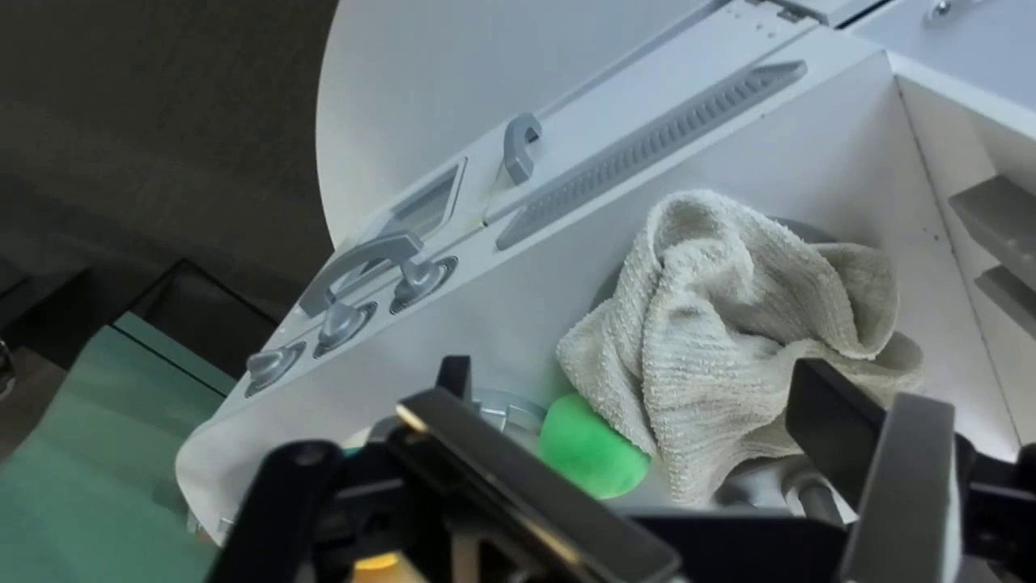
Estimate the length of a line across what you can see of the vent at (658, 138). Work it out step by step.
True size ≈ 17.2 cm
Edges: (505, 228), (790, 62)
Size in pixels = √((790 - 505)² + (228 - 62)²) = 330 px
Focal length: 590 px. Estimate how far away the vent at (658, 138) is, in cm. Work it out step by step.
Distance = focal length × true size / size in pixels = 590 × 17.2 / 330 = 30.8 cm
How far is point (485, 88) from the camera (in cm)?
69.3
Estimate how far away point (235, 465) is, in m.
0.424
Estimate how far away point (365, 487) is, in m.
0.107
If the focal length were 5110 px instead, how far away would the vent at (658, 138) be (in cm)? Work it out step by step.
Distance = focal length × true size / size in pixels = 5110 × 17.2 / 330 = 266.3 cm
